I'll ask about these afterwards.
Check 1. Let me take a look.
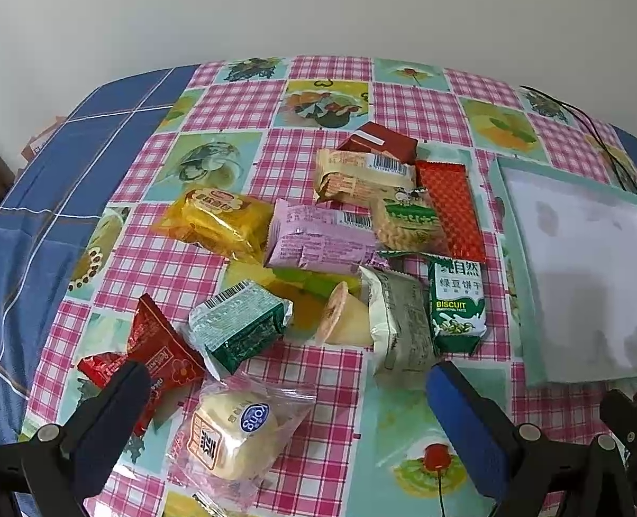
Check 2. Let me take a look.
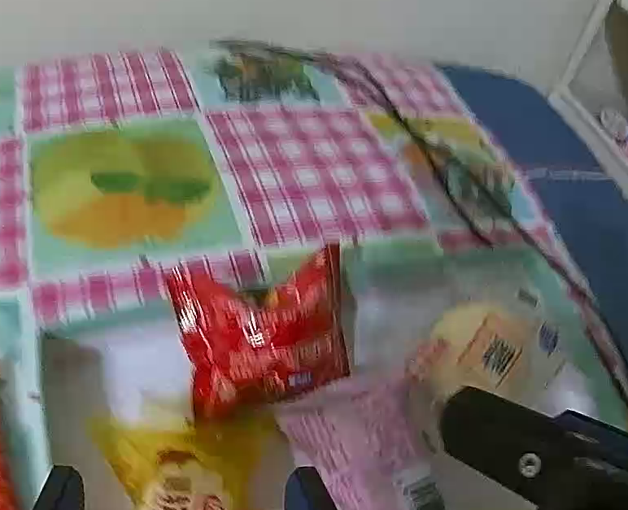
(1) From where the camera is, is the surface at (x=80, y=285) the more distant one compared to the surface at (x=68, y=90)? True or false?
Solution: False.
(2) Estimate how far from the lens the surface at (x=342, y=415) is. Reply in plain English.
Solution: It's 18.9 centimeters away.
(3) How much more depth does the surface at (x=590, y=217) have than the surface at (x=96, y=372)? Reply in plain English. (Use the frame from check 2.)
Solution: That's about 21.4 centimeters.
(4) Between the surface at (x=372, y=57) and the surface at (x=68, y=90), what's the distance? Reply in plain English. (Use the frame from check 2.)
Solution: Looks like 27.6 centimeters.
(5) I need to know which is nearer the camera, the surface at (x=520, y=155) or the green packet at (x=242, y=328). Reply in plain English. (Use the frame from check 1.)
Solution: I'd say the green packet at (x=242, y=328).
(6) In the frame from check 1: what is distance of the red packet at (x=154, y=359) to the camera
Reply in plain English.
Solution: Somewhere near 18.7 centimeters.
